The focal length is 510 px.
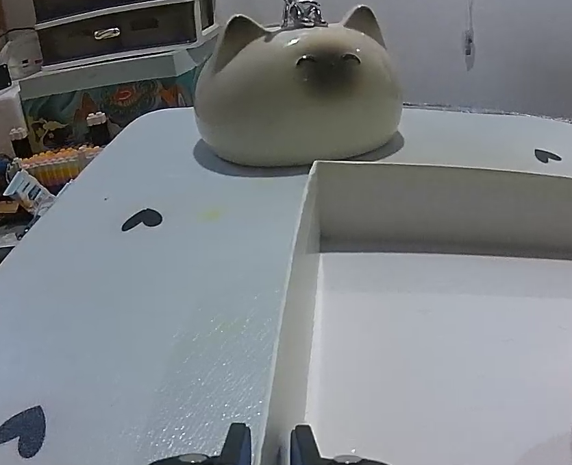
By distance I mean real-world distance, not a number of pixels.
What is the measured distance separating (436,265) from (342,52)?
0.188 m

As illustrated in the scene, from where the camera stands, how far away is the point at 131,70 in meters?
0.858

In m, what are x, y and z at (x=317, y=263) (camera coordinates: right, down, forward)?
(0.018, 0.017, 0.286)

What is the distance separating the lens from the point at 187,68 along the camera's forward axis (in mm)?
887

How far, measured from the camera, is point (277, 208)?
353 mm

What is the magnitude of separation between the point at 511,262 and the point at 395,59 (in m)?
0.906

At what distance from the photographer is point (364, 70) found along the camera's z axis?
38.6 cm

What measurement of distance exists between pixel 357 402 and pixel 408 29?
1022 mm

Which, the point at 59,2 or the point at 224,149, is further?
the point at 59,2

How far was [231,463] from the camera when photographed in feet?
0.334

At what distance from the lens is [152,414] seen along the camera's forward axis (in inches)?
8.14

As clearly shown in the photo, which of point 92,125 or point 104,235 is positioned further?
point 92,125

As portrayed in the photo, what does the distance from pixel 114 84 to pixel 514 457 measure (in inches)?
34.53

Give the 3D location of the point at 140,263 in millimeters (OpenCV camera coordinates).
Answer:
(-90, 17, 307)

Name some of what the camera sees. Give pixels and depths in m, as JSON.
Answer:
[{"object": "cream cat-shaped ceramic pot", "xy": [297, 90], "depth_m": 0.375}, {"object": "pale table", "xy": [135, 311], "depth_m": 0.267}]

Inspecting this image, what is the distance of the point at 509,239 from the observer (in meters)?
0.296

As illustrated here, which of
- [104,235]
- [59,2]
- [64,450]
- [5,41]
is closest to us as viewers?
[64,450]

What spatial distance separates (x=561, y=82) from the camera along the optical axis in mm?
1040
